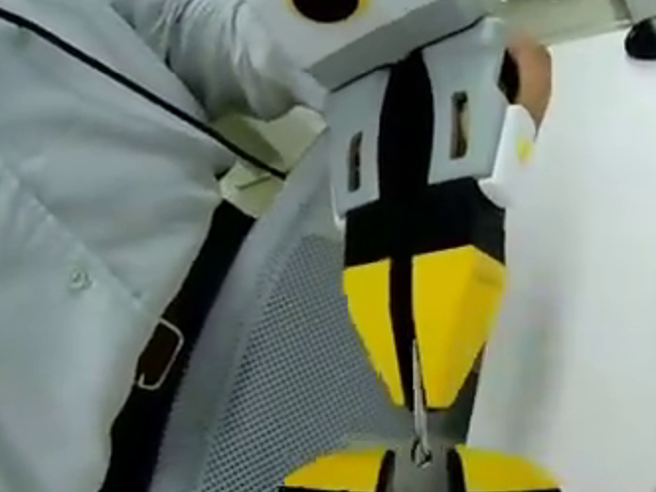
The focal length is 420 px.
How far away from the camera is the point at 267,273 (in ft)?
0.92

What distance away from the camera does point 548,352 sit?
24.1cm

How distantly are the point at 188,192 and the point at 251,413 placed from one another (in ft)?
0.47

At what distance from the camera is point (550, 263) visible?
27.9 cm

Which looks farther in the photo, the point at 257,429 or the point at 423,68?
the point at 257,429

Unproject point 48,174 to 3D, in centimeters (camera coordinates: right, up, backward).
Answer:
(-14.8, 3.8, -18.1)

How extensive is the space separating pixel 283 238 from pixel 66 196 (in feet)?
0.49

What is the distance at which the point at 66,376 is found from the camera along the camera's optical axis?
17.1 cm

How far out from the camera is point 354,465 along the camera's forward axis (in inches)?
3.74

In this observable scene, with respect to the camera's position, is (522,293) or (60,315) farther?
(522,293)

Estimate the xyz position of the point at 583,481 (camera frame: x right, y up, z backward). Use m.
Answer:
(0.139, -0.134, -0.176)

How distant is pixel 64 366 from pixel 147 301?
0.06m

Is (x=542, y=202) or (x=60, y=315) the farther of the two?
(x=542, y=202)

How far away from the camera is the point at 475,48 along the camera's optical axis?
0.11m

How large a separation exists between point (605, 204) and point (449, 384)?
10.08 inches

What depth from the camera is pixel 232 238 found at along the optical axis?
0.29 meters

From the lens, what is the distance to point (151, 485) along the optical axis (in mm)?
201
